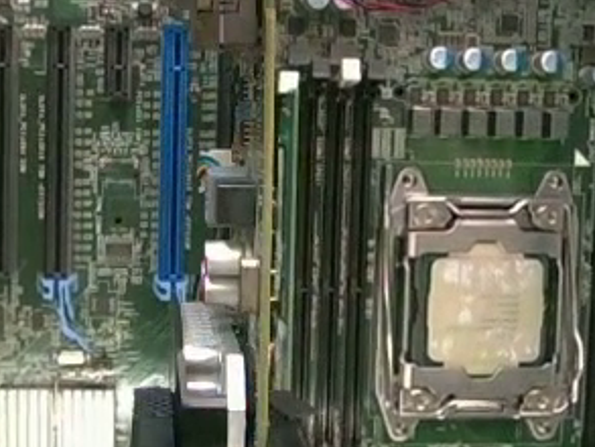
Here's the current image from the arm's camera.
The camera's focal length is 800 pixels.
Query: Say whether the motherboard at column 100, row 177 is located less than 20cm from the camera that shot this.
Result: No
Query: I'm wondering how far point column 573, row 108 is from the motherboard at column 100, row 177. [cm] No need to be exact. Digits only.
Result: 18
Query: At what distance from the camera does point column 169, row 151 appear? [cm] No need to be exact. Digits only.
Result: 28
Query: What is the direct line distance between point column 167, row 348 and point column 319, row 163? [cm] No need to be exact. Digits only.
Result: 9
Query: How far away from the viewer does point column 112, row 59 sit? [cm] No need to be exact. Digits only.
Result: 28
